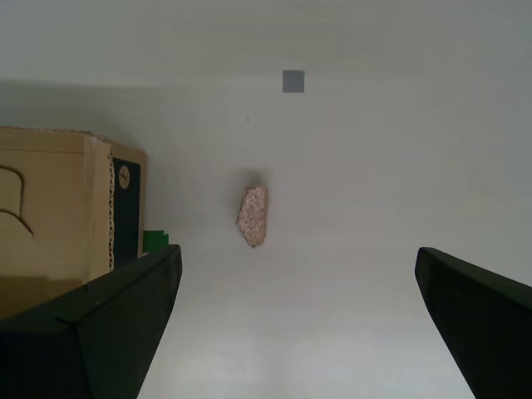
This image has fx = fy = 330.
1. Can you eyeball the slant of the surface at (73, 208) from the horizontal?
Around 2°.
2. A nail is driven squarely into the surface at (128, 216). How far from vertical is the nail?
Around 87°.
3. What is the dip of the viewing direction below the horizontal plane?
Around 89°.
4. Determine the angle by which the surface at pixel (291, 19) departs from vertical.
Around 90°.
